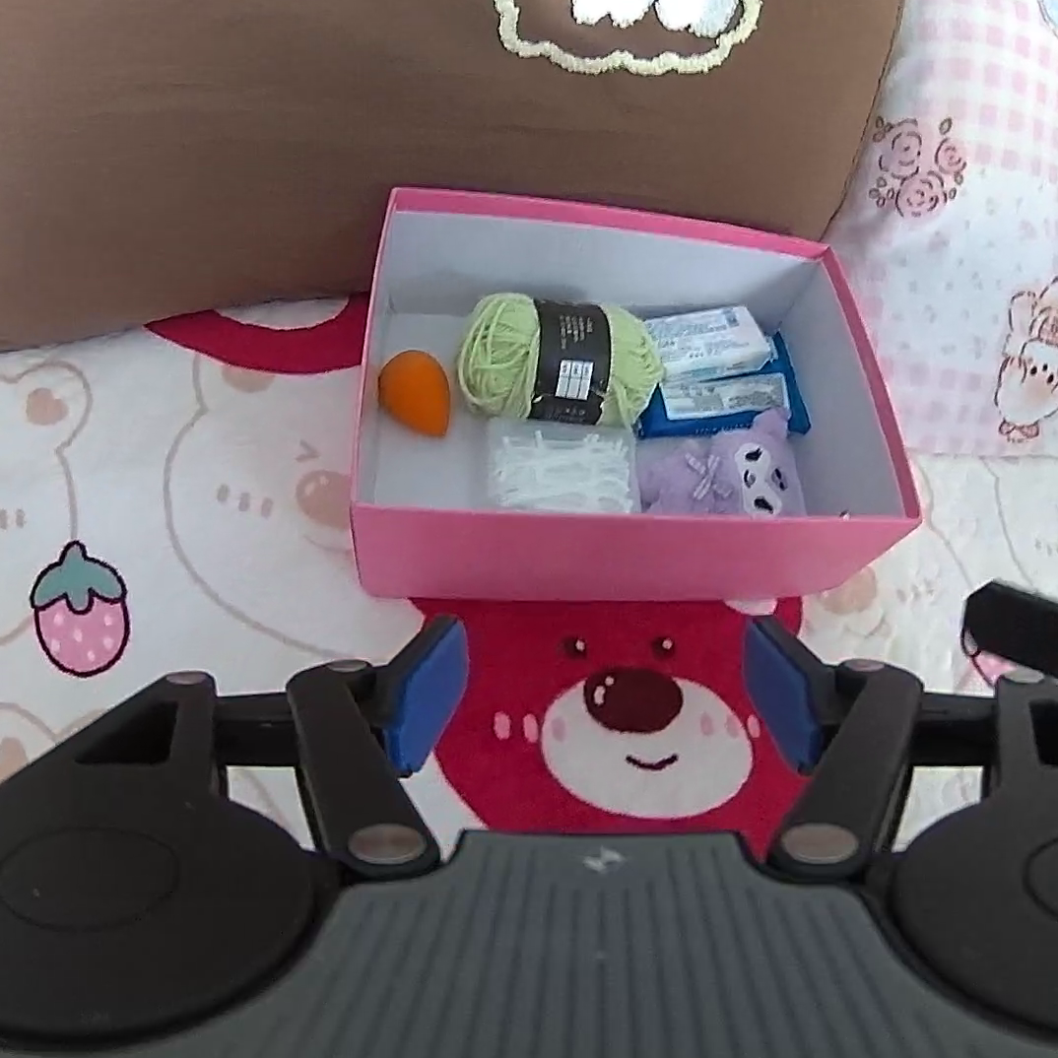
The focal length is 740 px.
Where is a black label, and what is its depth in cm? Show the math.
Position in the image: (577, 342)
Edge pixels: (568, 422), (573, 304)
Size in the image = sqrt((573 - 568)^2 + (422 - 304)^2) = 118 px
Physical size ≈ 6.8 cm
Depth = focal length * physical size / size in the image = 740 * 6.8 / 118 = 42.6 cm
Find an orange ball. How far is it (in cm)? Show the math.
Position in the image: (413, 382)
Edge pixels: (414, 350), (414, 429)
Size in the image = 429 - 350 = 79 px
Physical size ≈ 4.7 cm
Depth = focal length * physical size / size in the image = 740 * 4.7 / 79 = 44.0 cm
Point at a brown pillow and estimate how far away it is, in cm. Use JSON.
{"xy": [216, 53], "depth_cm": 32.8}
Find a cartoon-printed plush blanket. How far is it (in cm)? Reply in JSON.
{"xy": [35, 533], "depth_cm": 33.2}
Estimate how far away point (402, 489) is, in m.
0.41
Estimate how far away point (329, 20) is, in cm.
33.8
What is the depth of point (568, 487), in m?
0.41
